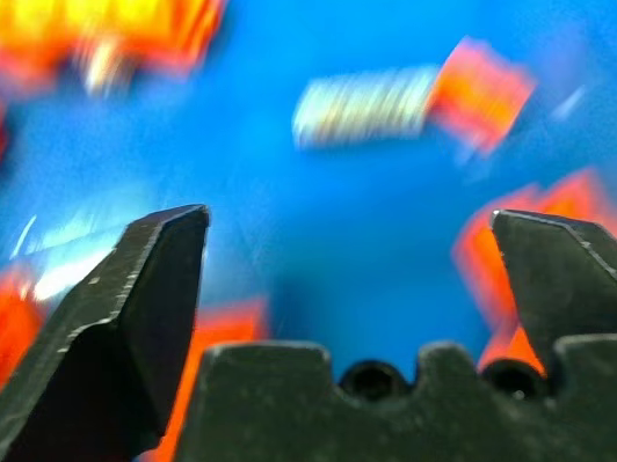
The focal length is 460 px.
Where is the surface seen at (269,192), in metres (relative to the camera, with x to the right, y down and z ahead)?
(-0.013, -0.013, 0.150)

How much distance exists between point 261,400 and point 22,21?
0.501 feet

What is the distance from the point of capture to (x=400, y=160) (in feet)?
0.491

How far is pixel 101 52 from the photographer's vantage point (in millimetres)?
158

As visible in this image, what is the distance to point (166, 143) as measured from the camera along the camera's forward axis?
0.157 metres

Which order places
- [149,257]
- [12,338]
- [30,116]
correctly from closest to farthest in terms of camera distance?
1. [149,257]
2. [12,338]
3. [30,116]

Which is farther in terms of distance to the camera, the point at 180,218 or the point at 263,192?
the point at 263,192

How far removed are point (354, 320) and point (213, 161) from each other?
0.230ft

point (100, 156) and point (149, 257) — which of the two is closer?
point (149, 257)

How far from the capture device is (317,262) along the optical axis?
142 mm

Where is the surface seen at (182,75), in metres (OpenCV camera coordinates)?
(-0.045, -0.056, 0.163)

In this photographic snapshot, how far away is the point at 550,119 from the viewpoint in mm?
150

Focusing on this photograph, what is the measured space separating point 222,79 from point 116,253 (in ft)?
0.351

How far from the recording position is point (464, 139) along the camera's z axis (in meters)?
0.150

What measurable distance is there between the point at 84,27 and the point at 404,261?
12.8 centimetres

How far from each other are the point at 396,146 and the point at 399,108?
0.014 metres

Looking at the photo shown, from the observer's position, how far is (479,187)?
0.145 meters

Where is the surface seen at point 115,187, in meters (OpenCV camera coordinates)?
(-0.065, -0.015, 0.154)

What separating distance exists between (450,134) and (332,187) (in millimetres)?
44

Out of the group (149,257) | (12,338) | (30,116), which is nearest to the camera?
(149,257)

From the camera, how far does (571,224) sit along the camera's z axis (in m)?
0.078

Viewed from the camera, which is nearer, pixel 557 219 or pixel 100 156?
pixel 557 219

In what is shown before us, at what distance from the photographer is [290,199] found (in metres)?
0.149
